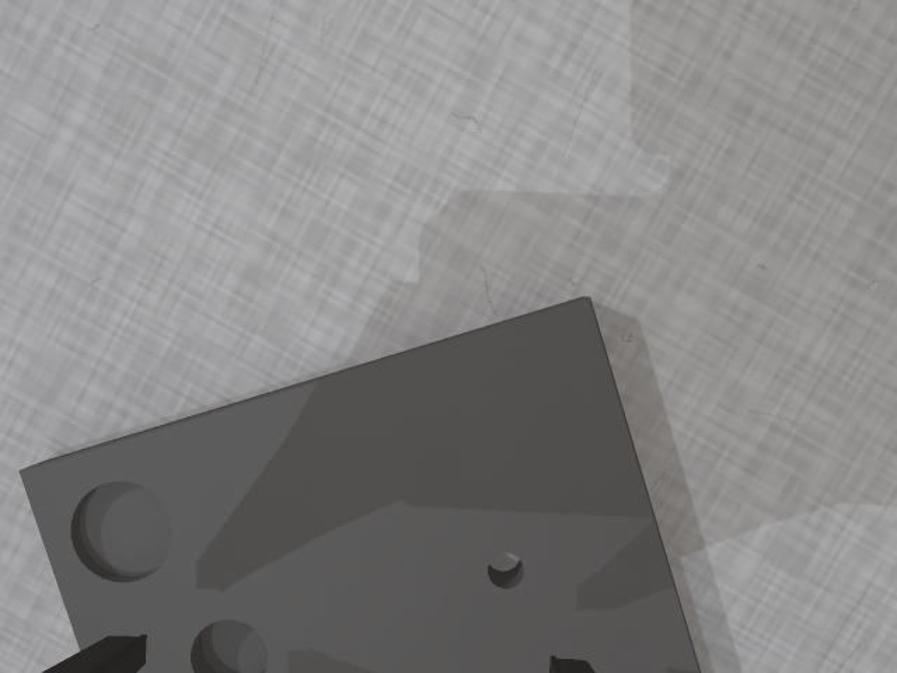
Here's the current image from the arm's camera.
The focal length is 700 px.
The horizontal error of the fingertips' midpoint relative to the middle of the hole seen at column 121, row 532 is 5.4 centimetres.
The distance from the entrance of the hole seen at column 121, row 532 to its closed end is 0.4 centimetres.
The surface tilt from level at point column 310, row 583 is 0°.
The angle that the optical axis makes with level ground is 87°.
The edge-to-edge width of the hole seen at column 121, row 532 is 2.2 centimetres.
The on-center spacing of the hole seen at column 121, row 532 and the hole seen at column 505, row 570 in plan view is 8.3 centimetres.
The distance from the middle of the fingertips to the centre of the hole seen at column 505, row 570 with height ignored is 3.2 centimetres.
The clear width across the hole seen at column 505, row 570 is 0.8 centimetres.
